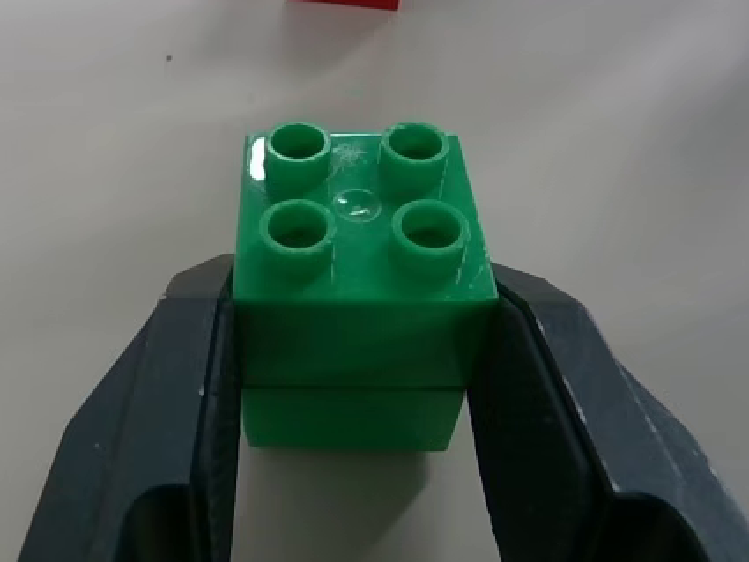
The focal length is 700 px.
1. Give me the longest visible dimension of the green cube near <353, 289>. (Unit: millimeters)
around 46 millimeters
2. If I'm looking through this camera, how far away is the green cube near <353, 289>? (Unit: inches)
around 3.2 inches
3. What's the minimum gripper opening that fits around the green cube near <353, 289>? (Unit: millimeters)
around 31 millimeters
